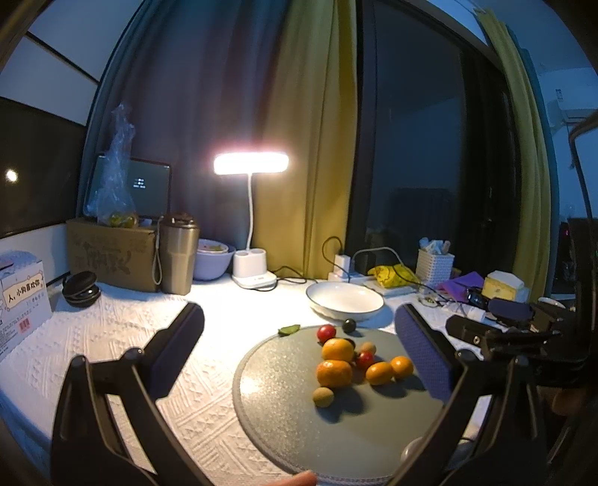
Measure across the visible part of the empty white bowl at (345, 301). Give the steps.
True span ≈ 17.3 cm
Edges: (306, 296), (382, 307)
Span in the image = √((382 − 306)² + (307 − 296)²) = 77 px
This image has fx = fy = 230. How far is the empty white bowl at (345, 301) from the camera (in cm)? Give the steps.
Distance from the camera = focal length × true span ÷ span in the image = 230 × 17.3 ÷ 77 = 51.7 cm
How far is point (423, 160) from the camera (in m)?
0.799
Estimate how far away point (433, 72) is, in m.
0.769
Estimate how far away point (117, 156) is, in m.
0.392
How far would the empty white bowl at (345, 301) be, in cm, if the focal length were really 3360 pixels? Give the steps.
Distance from the camera = focal length × true span ÷ span in the image = 3360 × 17.3 ÷ 77 = 754.9 cm
